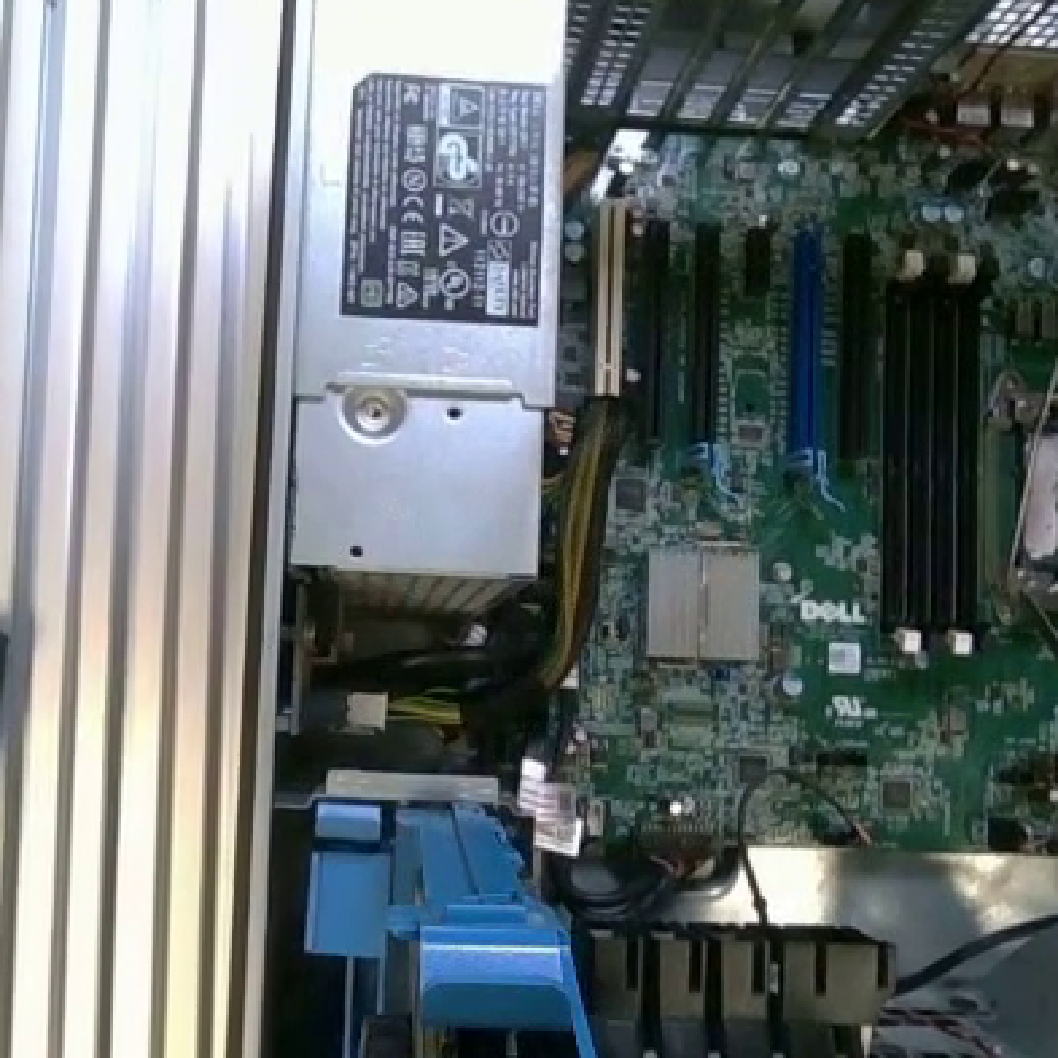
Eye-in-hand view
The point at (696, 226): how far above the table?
Its height is 2.3 centimetres.
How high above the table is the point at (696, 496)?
Its height is 2.2 centimetres.
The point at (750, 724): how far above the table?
Its height is 2.3 centimetres.
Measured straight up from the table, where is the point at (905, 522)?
Its height is 2.4 centimetres.
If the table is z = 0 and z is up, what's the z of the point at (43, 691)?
It's 0.0 centimetres up.
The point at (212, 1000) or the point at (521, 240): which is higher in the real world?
It's the point at (521, 240).
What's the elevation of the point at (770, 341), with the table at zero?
It's 2.1 centimetres up.
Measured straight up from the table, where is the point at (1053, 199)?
Its height is 2.1 centimetres.
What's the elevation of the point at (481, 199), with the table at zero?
It's 16.7 centimetres up.
